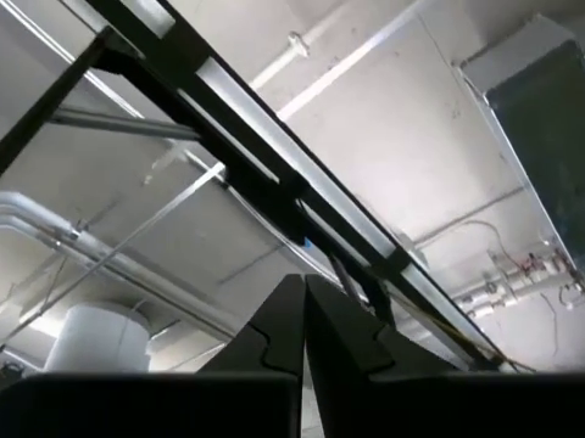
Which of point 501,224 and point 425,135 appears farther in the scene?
point 501,224

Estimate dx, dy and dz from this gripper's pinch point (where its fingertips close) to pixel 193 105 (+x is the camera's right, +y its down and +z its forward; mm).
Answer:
(-181, -220, 583)

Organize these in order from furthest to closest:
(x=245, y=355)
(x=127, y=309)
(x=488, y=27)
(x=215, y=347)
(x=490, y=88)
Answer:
(x=215, y=347), (x=127, y=309), (x=488, y=27), (x=490, y=88), (x=245, y=355)

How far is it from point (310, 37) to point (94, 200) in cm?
117.0

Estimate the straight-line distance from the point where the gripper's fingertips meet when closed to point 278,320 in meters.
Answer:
0.034

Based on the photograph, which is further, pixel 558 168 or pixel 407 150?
pixel 407 150

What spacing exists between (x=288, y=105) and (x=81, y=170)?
0.938 metres

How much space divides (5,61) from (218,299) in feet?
4.799

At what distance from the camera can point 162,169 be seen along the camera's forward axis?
1670mm

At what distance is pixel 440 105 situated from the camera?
1477 millimetres

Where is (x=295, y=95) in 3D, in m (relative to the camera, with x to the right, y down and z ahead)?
(0.009, -0.443, 1.426)

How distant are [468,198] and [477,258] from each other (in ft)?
1.292

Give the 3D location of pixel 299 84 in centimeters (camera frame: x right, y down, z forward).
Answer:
(2.2, -47.5, 140.4)

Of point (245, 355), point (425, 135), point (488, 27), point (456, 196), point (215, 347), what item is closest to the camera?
point (245, 355)

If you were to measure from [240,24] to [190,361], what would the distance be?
2.183m

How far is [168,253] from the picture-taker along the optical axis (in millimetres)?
1965

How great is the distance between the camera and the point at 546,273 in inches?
82.63

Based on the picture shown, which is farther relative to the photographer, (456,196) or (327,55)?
(456,196)

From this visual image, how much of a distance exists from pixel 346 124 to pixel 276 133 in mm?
727

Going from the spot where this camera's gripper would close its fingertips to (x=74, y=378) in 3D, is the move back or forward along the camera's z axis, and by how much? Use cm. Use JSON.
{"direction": "back", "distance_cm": 7.5}

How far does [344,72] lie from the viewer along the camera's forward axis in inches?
54.38

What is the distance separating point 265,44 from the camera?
4.309 ft

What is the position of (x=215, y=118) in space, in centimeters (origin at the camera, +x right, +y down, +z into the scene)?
(-14.2, -18.3, 71.7)

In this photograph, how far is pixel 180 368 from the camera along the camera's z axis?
2.679 metres

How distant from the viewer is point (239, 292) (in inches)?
85.61

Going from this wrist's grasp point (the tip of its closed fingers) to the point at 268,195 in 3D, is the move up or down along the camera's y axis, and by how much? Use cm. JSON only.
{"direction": "up", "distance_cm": 6.3}

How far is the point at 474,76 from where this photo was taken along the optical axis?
4.175 feet
